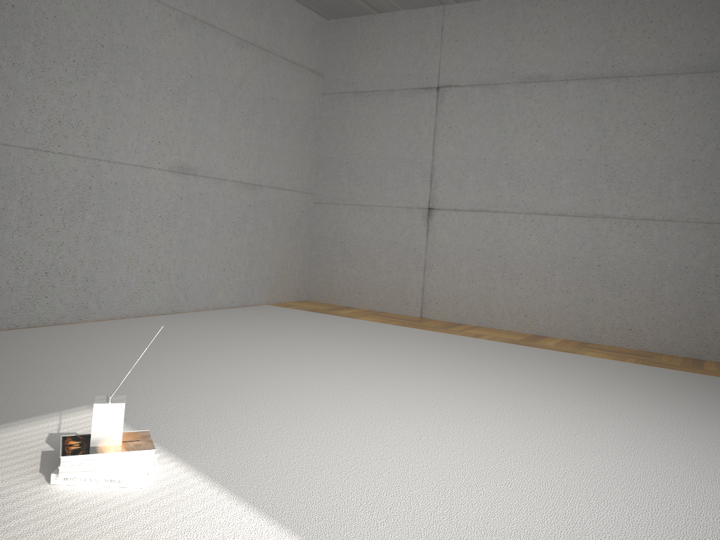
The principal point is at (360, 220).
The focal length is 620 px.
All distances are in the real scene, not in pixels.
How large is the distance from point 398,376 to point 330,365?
424 millimetres

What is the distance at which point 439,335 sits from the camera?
204 inches

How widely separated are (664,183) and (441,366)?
266 cm

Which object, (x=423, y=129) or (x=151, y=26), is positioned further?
(x=423, y=129)

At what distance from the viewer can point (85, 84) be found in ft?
14.5

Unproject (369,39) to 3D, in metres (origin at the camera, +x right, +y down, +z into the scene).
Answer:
(0.10, -1.94, 6.68)

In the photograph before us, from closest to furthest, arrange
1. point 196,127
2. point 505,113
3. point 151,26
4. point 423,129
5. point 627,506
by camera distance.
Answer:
point 627,506 < point 151,26 < point 196,127 < point 505,113 < point 423,129

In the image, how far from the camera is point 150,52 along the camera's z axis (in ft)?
16.0

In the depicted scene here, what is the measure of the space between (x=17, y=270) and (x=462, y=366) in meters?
2.96

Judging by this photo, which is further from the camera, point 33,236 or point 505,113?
point 505,113

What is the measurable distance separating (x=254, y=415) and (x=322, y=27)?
5.18 metres

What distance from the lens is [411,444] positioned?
2402 millimetres

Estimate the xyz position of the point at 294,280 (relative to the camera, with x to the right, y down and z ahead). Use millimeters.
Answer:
(-707, 645, 6686)

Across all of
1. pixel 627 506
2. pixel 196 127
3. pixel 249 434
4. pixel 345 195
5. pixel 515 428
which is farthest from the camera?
pixel 345 195

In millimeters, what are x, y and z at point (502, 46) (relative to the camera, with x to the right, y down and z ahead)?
(1356, -1652, 5919)

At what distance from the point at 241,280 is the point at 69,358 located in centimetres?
262

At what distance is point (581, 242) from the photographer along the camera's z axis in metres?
5.46

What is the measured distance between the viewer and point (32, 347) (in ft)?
11.7

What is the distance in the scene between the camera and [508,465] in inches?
88.7

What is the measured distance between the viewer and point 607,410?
123 inches

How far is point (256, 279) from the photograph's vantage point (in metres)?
6.15

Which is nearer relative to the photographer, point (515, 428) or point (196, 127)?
point (515, 428)

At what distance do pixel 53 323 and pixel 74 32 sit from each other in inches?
79.7
